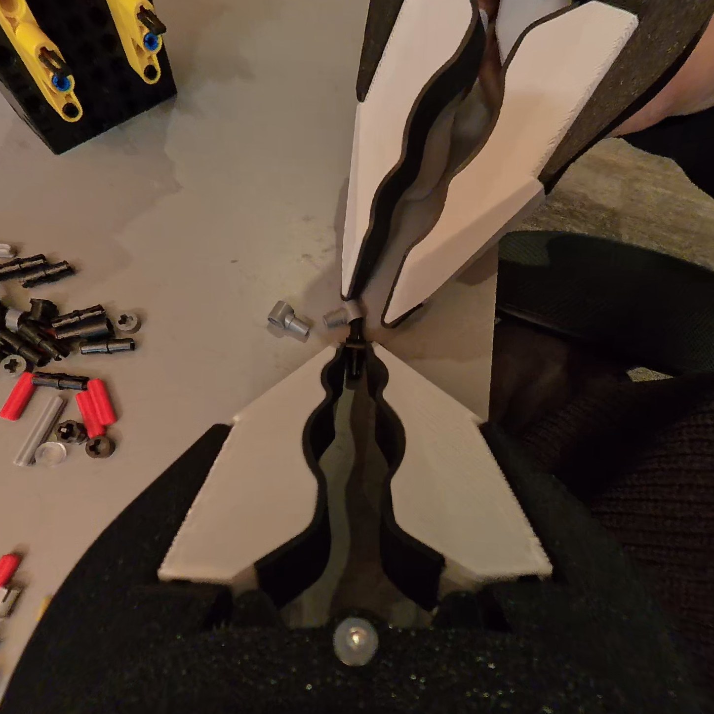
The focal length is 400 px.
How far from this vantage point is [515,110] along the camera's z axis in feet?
0.393

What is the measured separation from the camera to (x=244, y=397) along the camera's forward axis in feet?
0.476

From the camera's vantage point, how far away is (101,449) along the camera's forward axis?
131mm

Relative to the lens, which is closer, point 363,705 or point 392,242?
point 363,705

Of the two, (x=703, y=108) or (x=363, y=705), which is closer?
(x=363, y=705)

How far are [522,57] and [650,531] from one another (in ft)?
0.561

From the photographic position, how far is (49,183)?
15.8 cm

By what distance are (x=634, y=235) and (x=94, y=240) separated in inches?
56.07

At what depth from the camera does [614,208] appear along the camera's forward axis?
4.008 ft

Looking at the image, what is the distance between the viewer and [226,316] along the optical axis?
0.154 meters

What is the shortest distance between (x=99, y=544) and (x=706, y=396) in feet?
0.738

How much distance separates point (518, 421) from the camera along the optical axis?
0.273 meters

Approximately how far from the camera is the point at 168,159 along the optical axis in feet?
0.558

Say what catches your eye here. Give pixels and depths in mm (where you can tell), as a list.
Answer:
- small grey connector [341,318]: 160 mm
- small black pin [352,360]
- black chair [627,297]: 297 mm
- grey table [245,170]: 175 mm

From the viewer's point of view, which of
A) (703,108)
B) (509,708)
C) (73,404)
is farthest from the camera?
(703,108)

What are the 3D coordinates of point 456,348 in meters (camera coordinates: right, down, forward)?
(0.041, -0.002, 0.166)

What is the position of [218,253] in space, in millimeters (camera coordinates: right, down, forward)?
(-54, -40, 161)

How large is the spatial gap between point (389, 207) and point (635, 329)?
24.2 cm
